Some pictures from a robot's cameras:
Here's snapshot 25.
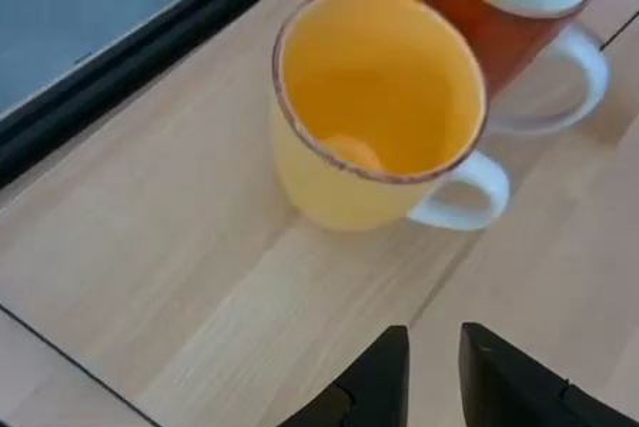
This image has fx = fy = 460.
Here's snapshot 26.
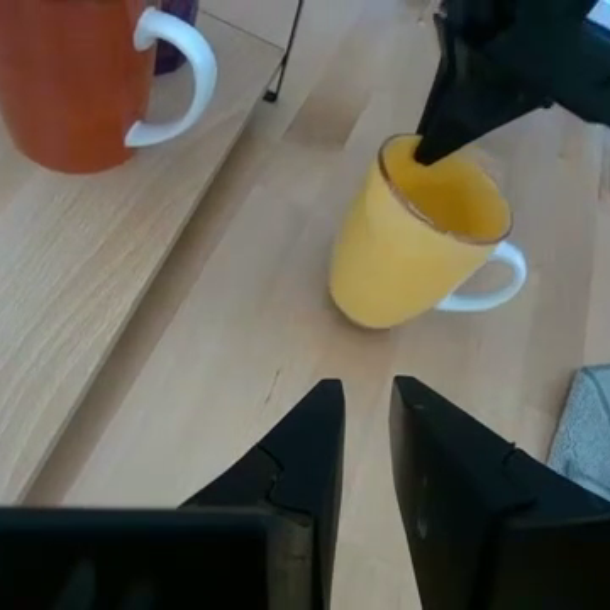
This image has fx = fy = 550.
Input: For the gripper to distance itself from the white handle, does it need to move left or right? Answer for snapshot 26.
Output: Right.
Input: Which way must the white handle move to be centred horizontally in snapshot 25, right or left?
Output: Left.
